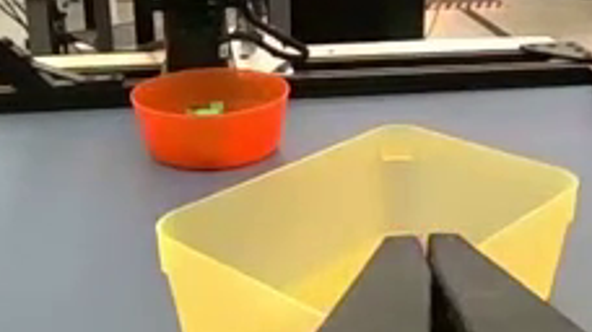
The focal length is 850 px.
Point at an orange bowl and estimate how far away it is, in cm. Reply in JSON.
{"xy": [196, 94], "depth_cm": 68.8}
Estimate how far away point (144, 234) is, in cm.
51.0
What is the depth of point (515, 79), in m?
0.793
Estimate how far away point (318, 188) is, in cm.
46.0
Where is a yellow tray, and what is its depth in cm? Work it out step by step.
Pixel: (266, 250)
Edge pixels: (177, 310), (573, 175)
Span in the image = sqrt((573 - 177)^2 + (310 - 175)^2) = 418 px
Real span: about 20.7 cm
Distance from the camera = focal length * real span / span in the image = 850 * 20.7 / 418 = 42.1 cm
